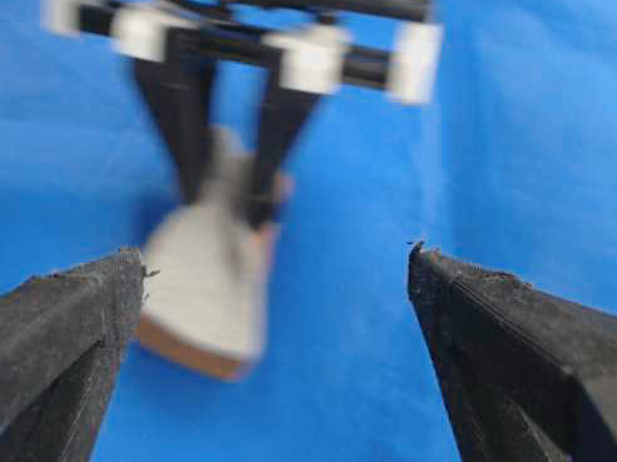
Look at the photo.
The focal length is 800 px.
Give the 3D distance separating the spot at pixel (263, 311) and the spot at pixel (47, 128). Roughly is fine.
Best guess: 15cm.
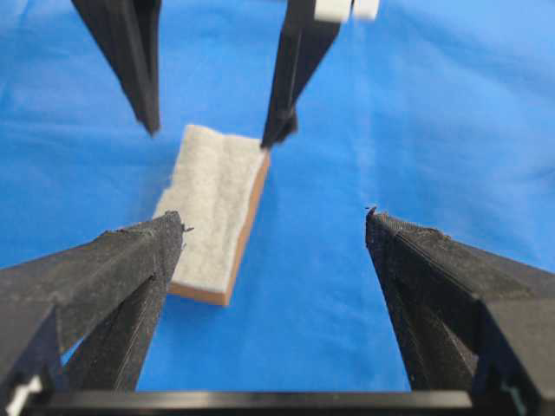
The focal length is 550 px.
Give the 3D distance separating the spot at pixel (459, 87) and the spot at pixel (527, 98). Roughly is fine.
Best guess: 6cm.
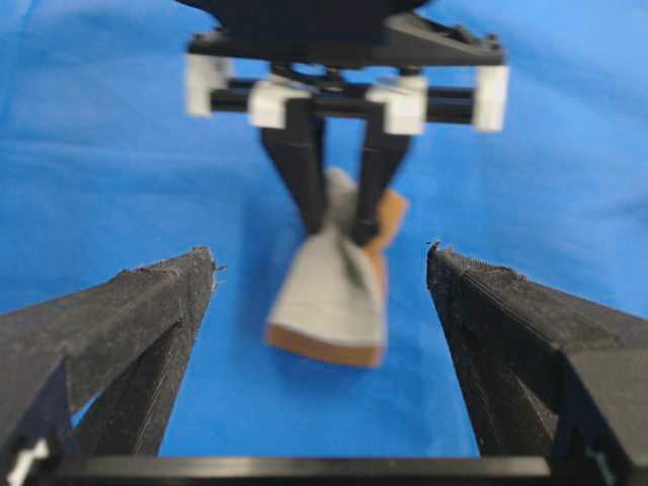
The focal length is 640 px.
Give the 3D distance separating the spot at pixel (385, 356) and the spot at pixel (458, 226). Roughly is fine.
Best guess: 10cm.
